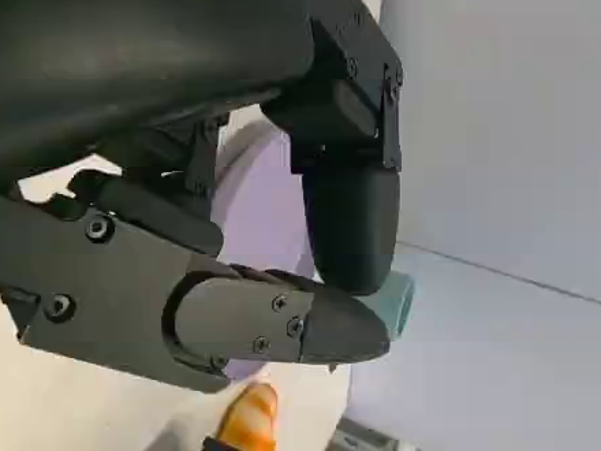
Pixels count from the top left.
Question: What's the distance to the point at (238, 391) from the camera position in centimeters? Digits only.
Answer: 49.8

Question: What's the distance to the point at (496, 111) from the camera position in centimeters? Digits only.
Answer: 55.5

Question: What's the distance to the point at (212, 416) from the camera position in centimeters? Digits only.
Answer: 45.6

